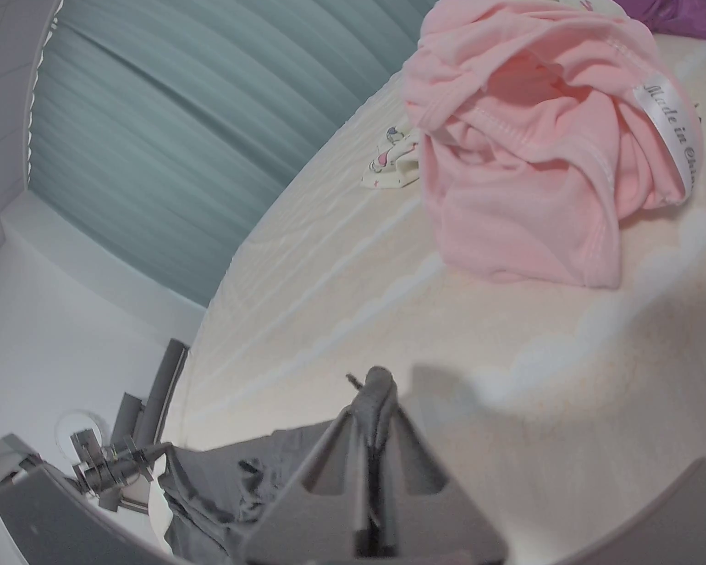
Kindly provide the distance between the point at (275, 293) and the point at (390, 108). Give it in m. No need to be exact.
Answer:
roughly 0.45 metres
Depth comparison between the point at (289, 368) and the point at (275, 293): which is farther?
Answer:
the point at (275, 293)
What depth would a depth sensor at the camera report for the point at (453, 108) in m? No need to be exact.
Answer:
roughly 0.10 metres
Say the depth of the point at (390, 108). Give it in m. No need to be exact.
Answer:
roughly 0.44 metres
what is distance of the point at (235, 159) to the camera
Give it in m. No need to be exact.
Answer:
roughly 1.32 metres
The point at (578, 261) to the point at (453, 108), how far in m? No need to be exact.
Answer:
roughly 0.09 metres
which is deeper the point at (578, 261) or the point at (193, 313)
Answer:
the point at (193, 313)
